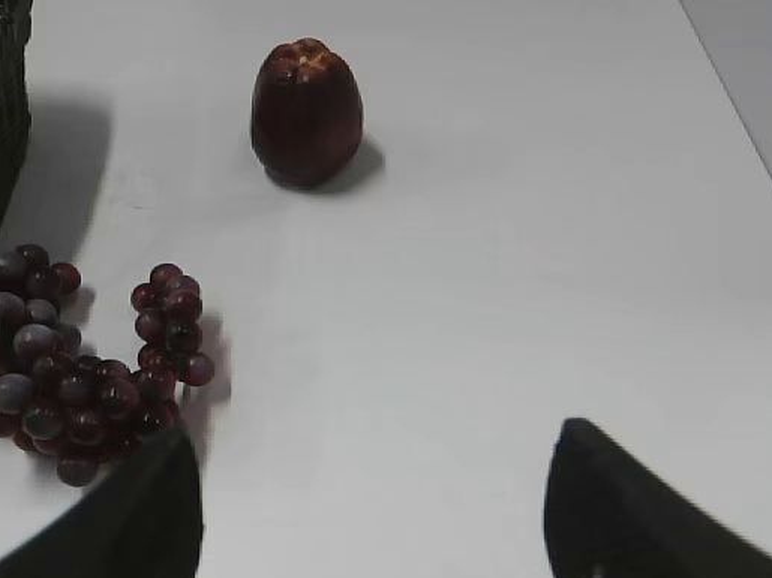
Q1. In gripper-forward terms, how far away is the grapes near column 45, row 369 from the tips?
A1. 0.193 metres ahead.

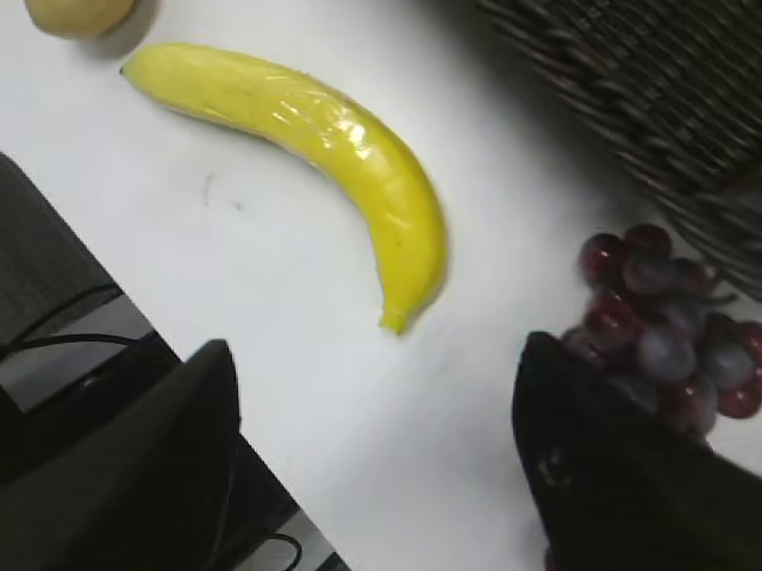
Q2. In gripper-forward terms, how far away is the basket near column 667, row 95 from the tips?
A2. 0.142 metres ahead.

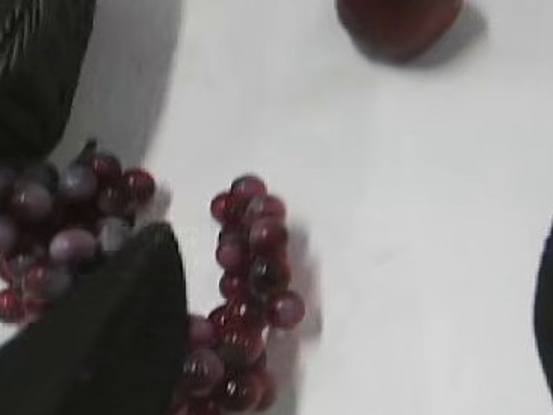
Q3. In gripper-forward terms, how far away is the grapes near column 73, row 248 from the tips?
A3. 0.166 metres ahead.

